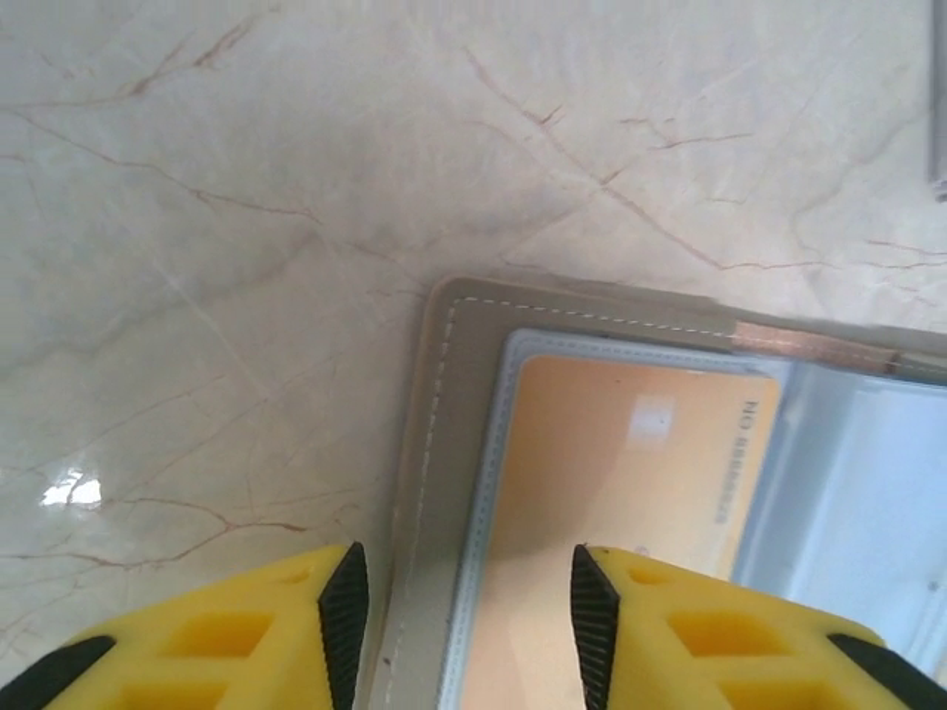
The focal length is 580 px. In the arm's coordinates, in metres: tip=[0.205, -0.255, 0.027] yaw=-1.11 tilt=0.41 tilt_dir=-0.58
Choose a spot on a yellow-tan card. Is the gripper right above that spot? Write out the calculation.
Yellow-tan card: pixel (632, 457)
Where the gripper would land: (451, 548)
Gap right in the picture ≈ 0.032 m
Gap up in the picture ≈ 0.013 m
Picture right, in the arm's axes = (cos(yaw), sin(yaw)) = (cos(-1.11), sin(-1.11)) = (0.445, -0.896)
Picture up, in the arm's axes = (-sin(yaw), cos(yaw)) = (0.896, 0.445)
Move = gap right · picture right + gap up · picture up = 0.032 · (0.445, -0.896) + 0.013 · (0.896, 0.445) = (0.026, -0.023) m
New position = tip + move = (0.205, -0.255) + (0.026, -0.023) = (0.231, -0.278) m
Distance to move = √(0.026² + (-0.023)²) = 0.035 m
Lined up (within 0.02 m)? 0.035 ≥ 0.02, so no
